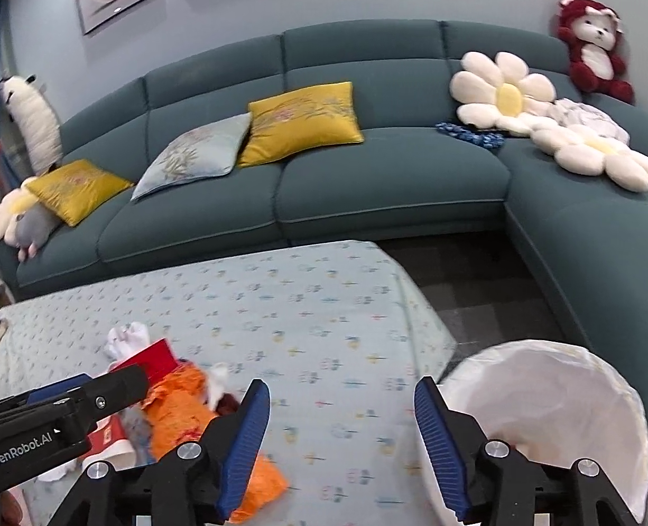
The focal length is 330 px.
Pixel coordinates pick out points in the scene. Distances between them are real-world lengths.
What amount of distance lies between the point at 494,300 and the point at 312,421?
863 mm

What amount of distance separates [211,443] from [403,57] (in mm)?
1541

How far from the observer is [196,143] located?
107.3 cm

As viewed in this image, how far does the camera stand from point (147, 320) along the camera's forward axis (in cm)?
48.4

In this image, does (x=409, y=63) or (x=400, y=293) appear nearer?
(x=400, y=293)

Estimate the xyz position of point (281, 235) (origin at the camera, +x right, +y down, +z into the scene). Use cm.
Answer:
(-12.5, -8.3, 96.4)

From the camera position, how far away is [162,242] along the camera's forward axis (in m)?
0.965

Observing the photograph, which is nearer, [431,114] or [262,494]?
[262,494]

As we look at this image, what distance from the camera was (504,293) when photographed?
973 mm

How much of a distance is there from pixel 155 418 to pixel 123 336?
211mm

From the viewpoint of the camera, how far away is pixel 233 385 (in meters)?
0.358

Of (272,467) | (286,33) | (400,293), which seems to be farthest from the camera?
(286,33)

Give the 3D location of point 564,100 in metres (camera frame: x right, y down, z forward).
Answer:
(1.054, -0.792, 1.054)

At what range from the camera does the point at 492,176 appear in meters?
0.847

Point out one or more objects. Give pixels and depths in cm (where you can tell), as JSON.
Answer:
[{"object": "white-lined trash bin", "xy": [552, 411], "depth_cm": 31.6}, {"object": "teal corner sofa", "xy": [393, 184], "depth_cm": 88.1}, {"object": "orange bag", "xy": [187, 416], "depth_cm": 26.5}, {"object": "red teddy", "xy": [589, 46]}]

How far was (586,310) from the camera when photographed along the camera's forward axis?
469mm

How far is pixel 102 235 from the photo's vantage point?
1.019 metres

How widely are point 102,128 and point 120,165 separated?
306mm
